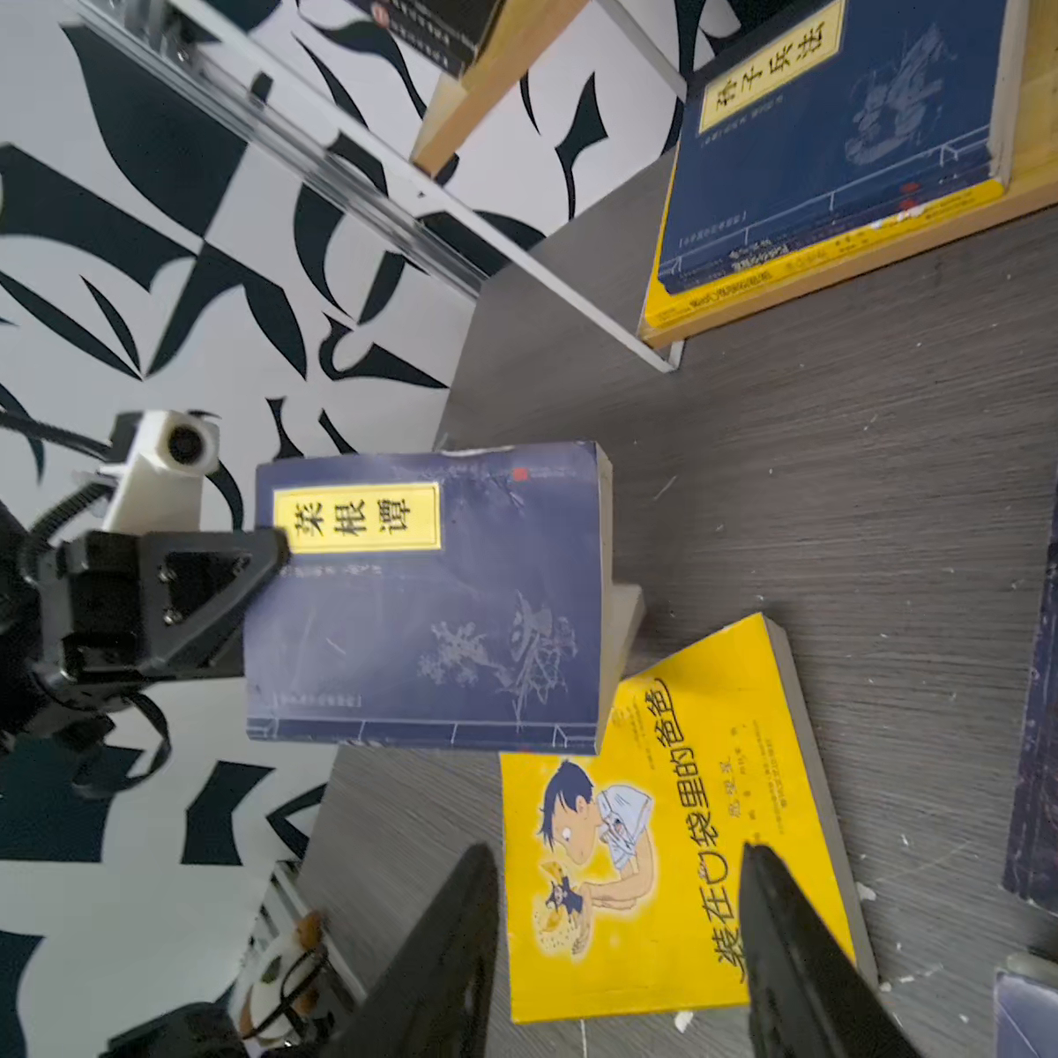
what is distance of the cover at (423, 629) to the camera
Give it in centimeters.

Around 29.3 cm.

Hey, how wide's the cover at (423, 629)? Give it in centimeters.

Best guess: 16.9 cm.

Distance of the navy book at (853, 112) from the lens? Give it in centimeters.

Its depth is about 28.0 cm.

